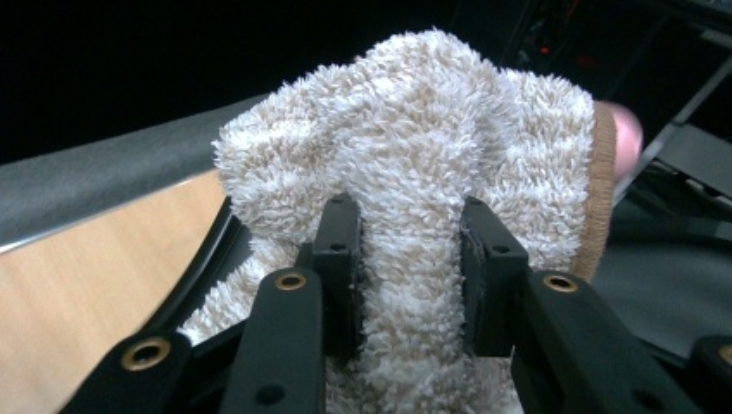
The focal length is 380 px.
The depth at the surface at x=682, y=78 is 124.3 cm.
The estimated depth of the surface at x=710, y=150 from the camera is 125.7 cm.
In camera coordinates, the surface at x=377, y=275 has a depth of 9.1 cm.
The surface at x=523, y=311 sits 7.3 cm from the camera.
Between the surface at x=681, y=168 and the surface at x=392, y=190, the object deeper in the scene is the surface at x=681, y=168.
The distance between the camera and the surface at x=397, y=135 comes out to 9.8 cm.
